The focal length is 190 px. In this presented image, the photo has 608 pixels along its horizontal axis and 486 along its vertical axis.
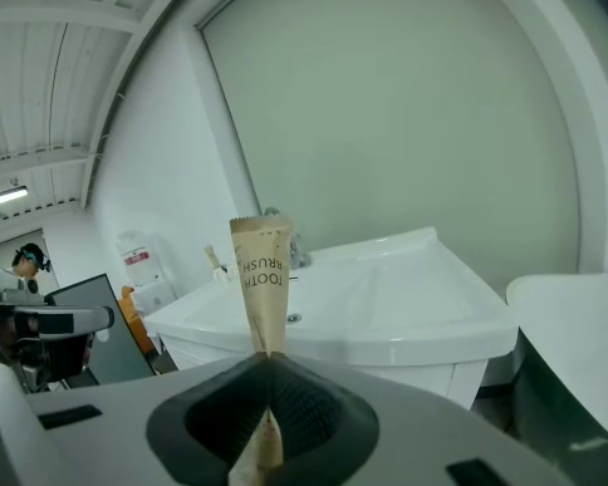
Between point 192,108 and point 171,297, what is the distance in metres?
1.38

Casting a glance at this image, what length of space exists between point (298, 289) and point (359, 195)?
1.525 feet

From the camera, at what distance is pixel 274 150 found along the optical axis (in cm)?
87.8

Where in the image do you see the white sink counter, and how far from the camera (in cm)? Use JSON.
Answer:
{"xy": [427, 299], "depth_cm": 31.9}

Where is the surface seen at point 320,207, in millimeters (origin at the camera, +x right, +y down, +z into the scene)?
(79, -161, 870)

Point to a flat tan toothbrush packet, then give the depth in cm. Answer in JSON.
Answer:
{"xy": [260, 278], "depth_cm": 12.1}

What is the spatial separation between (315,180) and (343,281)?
0.47m

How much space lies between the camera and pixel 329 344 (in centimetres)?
26.6

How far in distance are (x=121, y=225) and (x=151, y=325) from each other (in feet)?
6.13

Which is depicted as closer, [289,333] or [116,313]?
[289,333]

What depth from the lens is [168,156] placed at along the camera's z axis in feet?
3.20

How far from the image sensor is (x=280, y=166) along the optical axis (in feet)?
2.92

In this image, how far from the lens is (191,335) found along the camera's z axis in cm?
40.8

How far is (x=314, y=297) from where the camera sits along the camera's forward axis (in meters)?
0.69

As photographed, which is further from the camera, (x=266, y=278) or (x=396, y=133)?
(x=396, y=133)

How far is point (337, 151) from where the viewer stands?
0.78 m

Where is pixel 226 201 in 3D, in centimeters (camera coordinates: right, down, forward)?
(-37.7, -21.1, 87.9)

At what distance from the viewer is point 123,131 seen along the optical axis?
45.37 inches

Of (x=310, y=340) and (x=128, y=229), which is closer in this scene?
(x=310, y=340)
